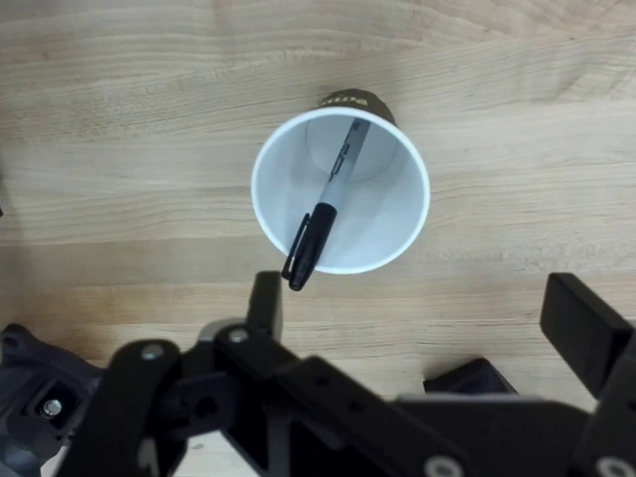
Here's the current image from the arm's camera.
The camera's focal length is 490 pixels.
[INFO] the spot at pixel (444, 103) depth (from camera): 318 millimetres.
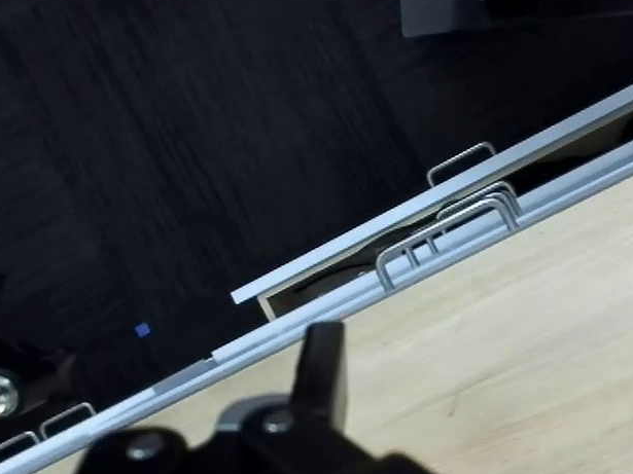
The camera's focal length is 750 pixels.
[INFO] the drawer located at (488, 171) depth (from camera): 1026 millimetres.
